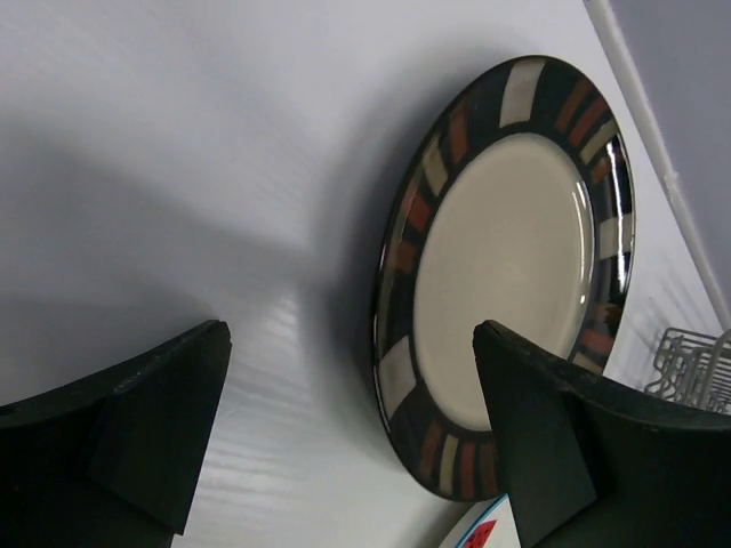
Does pixel x=150, y=274 lie beyond 24 centimetres of the camera?
Answer: No
Checking: how far is pixel x=47, y=275 from my camera right now? No need to be exact. Spell it out.
Answer: Twelve centimetres
What is the distance between the camera and pixel x=224, y=196? No need to be exact. Spell it out.
Answer: Fourteen centimetres
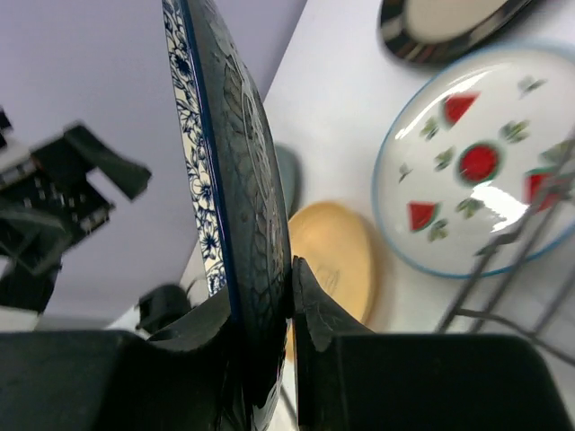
Does pixel x=137, y=235 lie beyond 40 centimetres of the camera?
Answer: Yes
Checking: how far is pixel x=455, y=322 from my camera right now? No need to be exact. Spell it out.
Answer: Twenty-nine centimetres
What is the distance between the camera and pixel x=504, y=303? No need to be exact. Spell it out.
Answer: Twenty-seven centimetres
